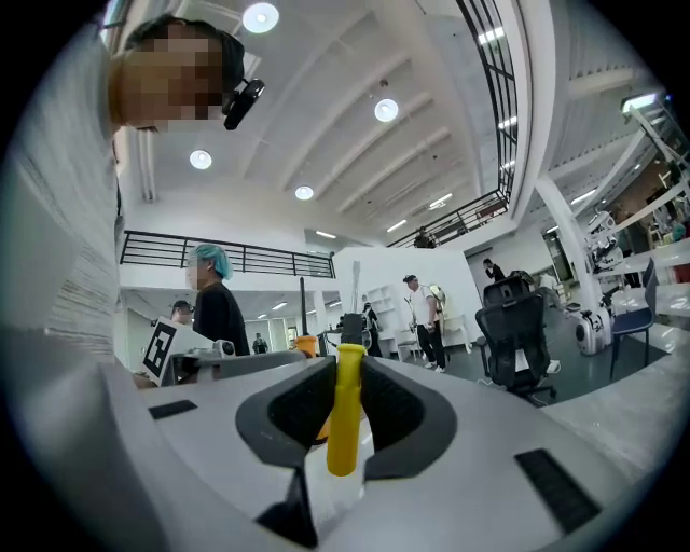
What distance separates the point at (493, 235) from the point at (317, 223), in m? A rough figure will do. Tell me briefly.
The real-world distance between the point at (493, 235) and the point at (317, 223) is approximately 6.04 m.
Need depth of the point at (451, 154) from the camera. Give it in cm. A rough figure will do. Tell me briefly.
From the viewpoint of this photo, the point at (451, 154) is 483 cm away.
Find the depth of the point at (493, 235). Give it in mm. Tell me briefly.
The z-distance from the camera to the point at (493, 235) is 3748 mm.
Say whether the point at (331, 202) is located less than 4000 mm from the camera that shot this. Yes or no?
no
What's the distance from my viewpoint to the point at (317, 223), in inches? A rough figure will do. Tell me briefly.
The point at (317, 223) appears at a camera distance of 243 in.
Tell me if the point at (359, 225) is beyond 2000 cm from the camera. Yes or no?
no
